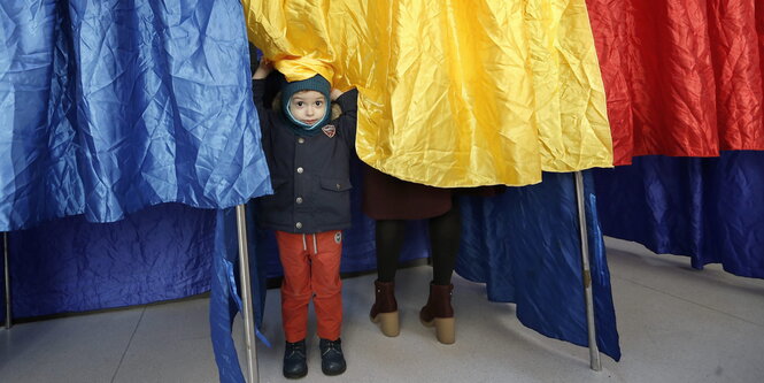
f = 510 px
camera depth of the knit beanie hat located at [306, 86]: 1.7m
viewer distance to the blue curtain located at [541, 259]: 1.9m
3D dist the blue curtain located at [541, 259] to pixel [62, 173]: 1.6m
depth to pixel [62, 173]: 1.3m
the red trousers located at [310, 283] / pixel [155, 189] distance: 0.7m
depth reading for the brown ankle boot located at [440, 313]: 2.0m
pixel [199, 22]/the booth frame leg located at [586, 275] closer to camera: pixel [199, 22]
